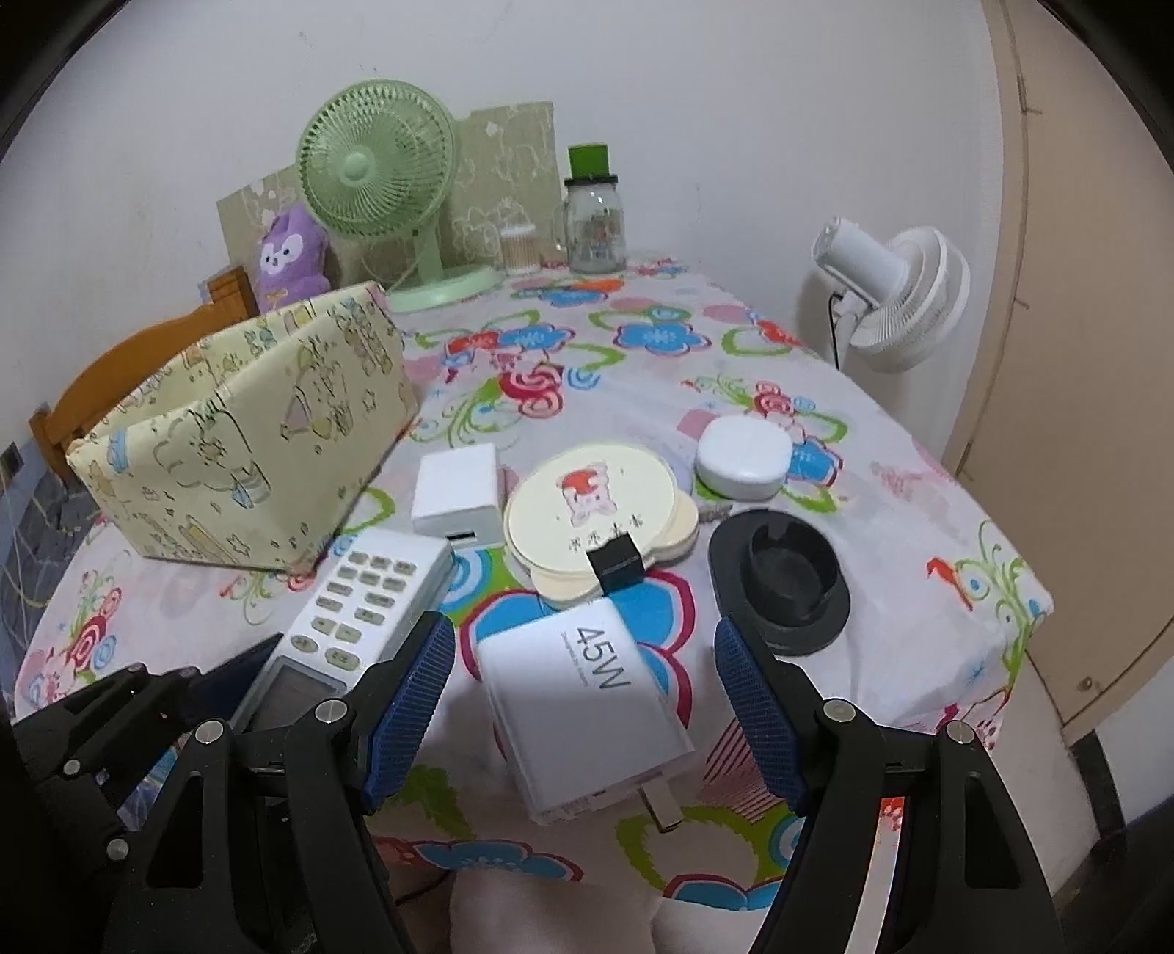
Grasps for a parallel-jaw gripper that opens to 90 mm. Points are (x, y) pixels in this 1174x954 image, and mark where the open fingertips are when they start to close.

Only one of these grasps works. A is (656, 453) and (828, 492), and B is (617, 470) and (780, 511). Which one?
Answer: A

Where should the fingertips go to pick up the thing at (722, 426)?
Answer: [[677, 453], [809, 476]]

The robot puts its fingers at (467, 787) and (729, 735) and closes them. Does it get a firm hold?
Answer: Yes

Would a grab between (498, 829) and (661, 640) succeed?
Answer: Yes

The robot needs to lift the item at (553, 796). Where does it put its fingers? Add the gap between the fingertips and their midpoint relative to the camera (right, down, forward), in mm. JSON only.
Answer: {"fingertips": [[481, 777], [693, 698]], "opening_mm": 68, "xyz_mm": [2, 70, 119]}

